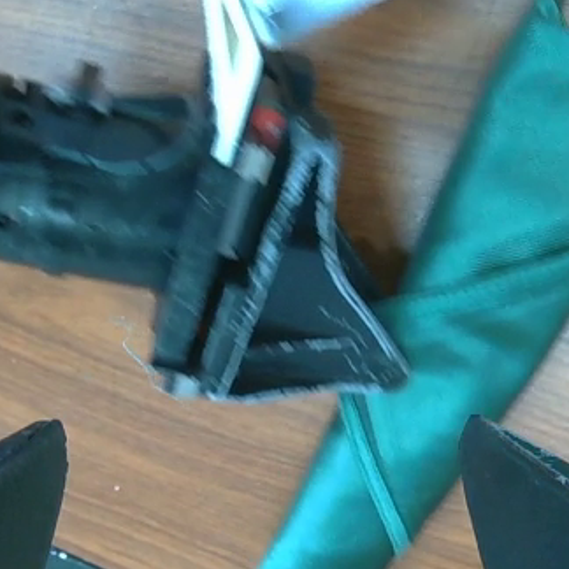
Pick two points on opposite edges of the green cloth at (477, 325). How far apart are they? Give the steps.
Physical size ≈ 5.8 cm
Edge pixels: (402, 285), (540, 359)
Size in pixels = sqrt((540 - 402)^2 + (359 - 285)^2) = 157 px
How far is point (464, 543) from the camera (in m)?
0.330
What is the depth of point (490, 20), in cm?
23.3
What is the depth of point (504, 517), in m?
0.122
